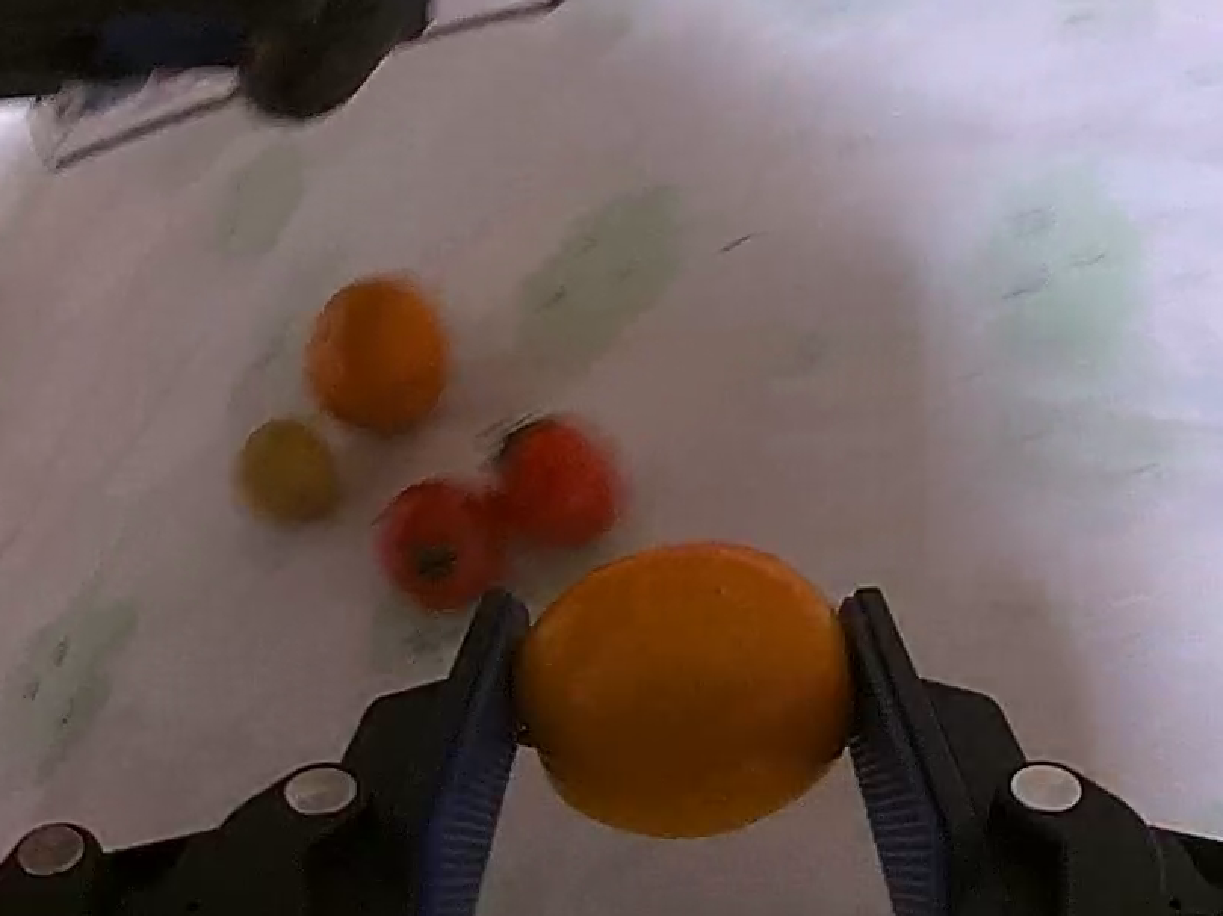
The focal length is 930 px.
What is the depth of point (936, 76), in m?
0.283
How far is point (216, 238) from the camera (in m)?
0.312
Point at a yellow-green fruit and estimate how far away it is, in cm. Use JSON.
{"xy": [286, 466], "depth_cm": 20.4}
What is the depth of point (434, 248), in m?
0.276
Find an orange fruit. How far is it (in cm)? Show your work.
Position in the image: (688, 677)
Edge pixels: (528, 731), (846, 651)
Size in the image = √((846 − 528)² + (731 − 651)²) = 328 px
True size ≈ 3.7 cm
Depth = focal length × true size / size in the image = 930 × 3.7 / 328 = 10.5 cm
